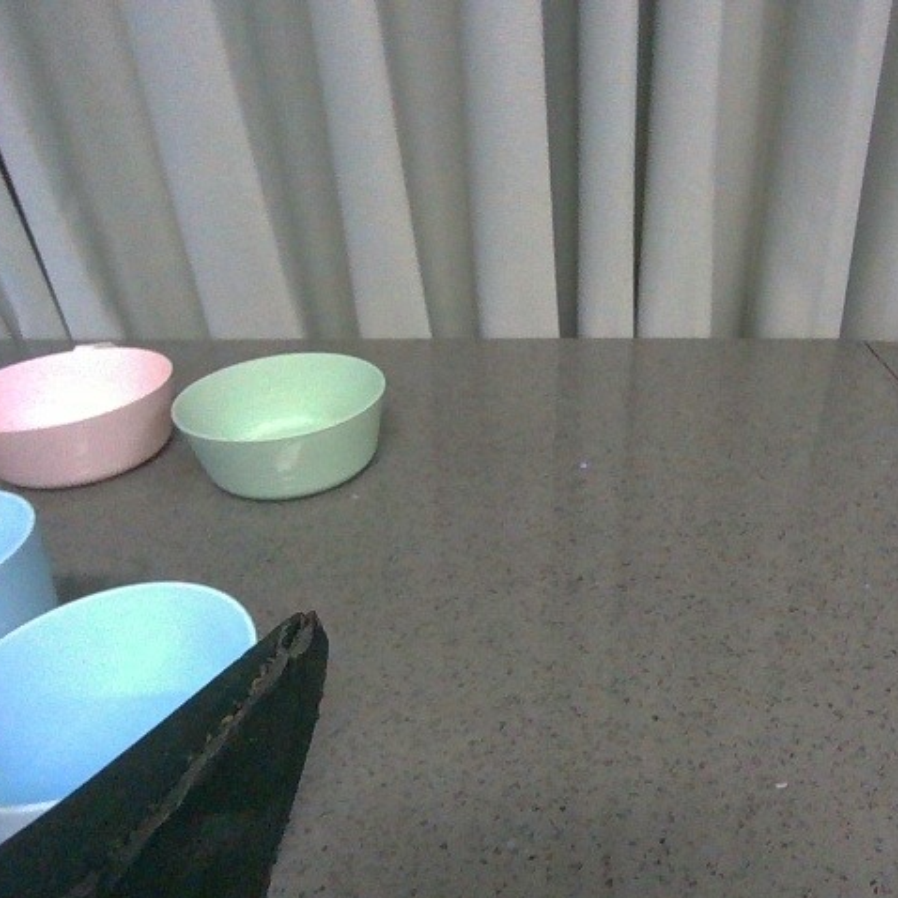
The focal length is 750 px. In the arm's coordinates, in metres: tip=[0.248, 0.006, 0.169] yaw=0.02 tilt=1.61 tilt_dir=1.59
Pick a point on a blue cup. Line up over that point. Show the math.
Blue cup: pixel (0, 587)
Where the gripper would land: below the picture
Error right in the picture ≈ -0.188 m
Error up in the picture ≈ 0.115 m
Picture right, in the arm's axes = (cos(yaw), sin(yaw)) = (cos(0.02), sin(0.02)) = (1.000, 0.020)
Picture up, in the arm's axes = (-sin(yaw), cos(yaw)) = (-0.020, 1.000)
Move = error right × picture right + error up × picture up = -0.188 × (1.000, 0.020) + 0.115 × (-0.020, 1.000) = (-0.190, 0.111) m
Goal = tip + move = (0.248, 0.006) + (-0.190, 0.111) = (0.058, 0.117) m
Distance to move = √((-0.190)² + 0.111²) = 0.220 m
Lined up before moving (within 0.02 m)? 0.220 ≥ 0.02, so no
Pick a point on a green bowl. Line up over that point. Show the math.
Green bowl: pixel (247, 421)
Where the gripper would land: below the picture
Error right in the picture ≈ -0.202 m
Error up in the picture ≈ 0.350 m
Picture right, in the arm's axes = (cos(yaw), sin(yaw)) = (cos(0.02), sin(0.02)) = (1.000, 0.020)
Picture up, in the arm's axes = (-sin(yaw), cos(yaw)) = (-0.020, 1.000)
Move = error right × picture right + error up × picture up = -0.202 × (1.000, 0.020) + 0.350 × (-0.020, 1.000) = (-0.209, 0.346) m
Goal = tip + move = (0.248, 0.006) + (-0.209, 0.346) = (0.039, 0.352) m
Distance to move = √((-0.209)² + 0.346²) = 0.404 m
Lined up before moving (within 0.02 m)? 0.404 ≥ 0.02, so no
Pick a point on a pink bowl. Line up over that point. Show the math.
Pink bowl: pixel (53, 442)
Where the gripper would land: below the picture
Error right in the picture ≈ -0.279 m
Error up in the picture ≈ 0.282 m
Picture right, in the arm's axes = (cos(yaw), sin(yaw)) = (cos(0.02), sin(0.02)) = (1.000, 0.020)
Picture up, in the arm's axes = (-sin(yaw), cos(yaw)) = (-0.020, 1.000)
Move = error right × picture right + error up × picture up = -0.279 × (1.000, 0.020) + 0.282 × (-0.020, 1.000) = (-0.285, 0.276) m
Goal = tip + move = (0.248, 0.006) + (-0.285, 0.276) = (-0.037, 0.282) m
Distance to move = √((-0.285)² + 0.276²) = 0.397 m
Lined up before moving (within 0.02 m)? 0.397 ≥ 0.02, so no
